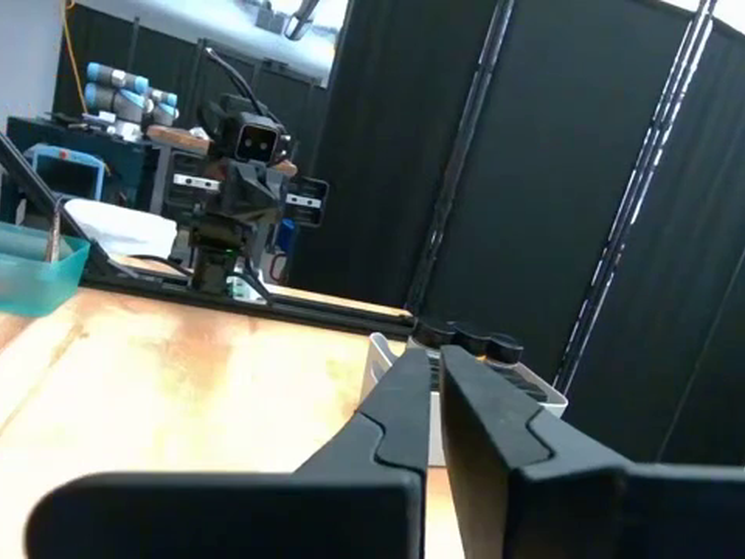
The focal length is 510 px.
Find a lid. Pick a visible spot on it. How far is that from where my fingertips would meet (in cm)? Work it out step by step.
Where the fingertips would meet: at (428, 368), depth ≈ 10.9 cm
Lid: at (432, 333), depth ≈ 55.4 cm
Ahead = object depth - fingertip depth = 55.4 - 10.9 = 44.5 cm
Right of the fingertips ≈ 4.7 cm
Down from the fingertips ≈ 3.7 cm
Total distance = √(ahead² + right² + down²) = √(44.5² + 4.7² + 3.7²) = 44.9 cm
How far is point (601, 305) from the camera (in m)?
1.60
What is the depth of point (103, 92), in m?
2.62
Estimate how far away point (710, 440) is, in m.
2.46
